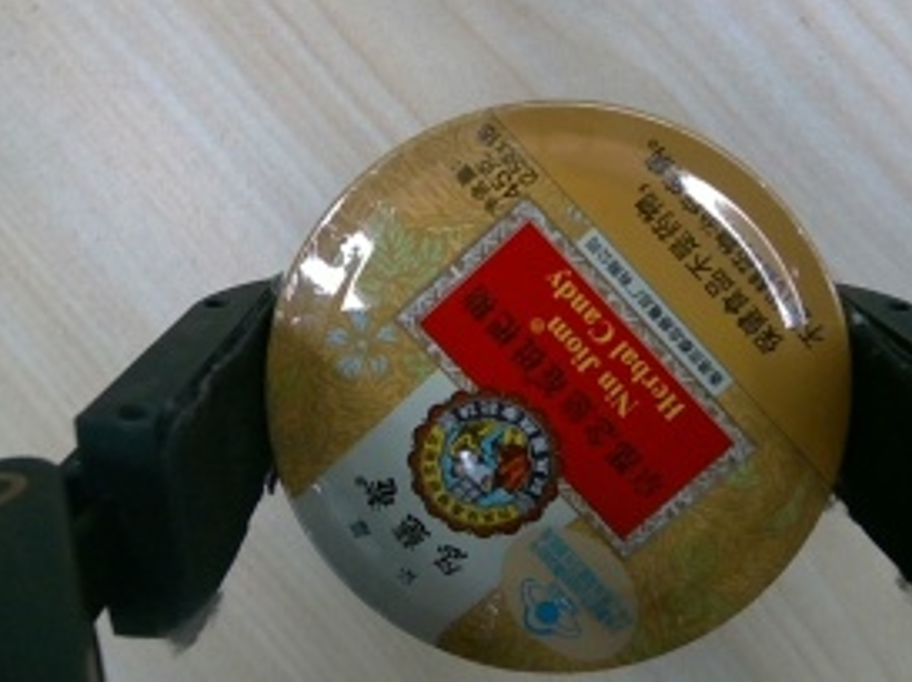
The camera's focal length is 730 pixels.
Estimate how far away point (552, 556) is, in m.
0.075
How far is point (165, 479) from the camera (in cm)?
6.3
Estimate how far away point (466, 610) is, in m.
0.076
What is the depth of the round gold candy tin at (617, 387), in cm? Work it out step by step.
Physical span: about 6.1 cm
Edges: (268, 387), (846, 387)
Span in pixels = 846 - 268 = 578 px
Depth = focal length * physical span / span in pixels = 730 * 6.1 / 578 = 7.7 cm
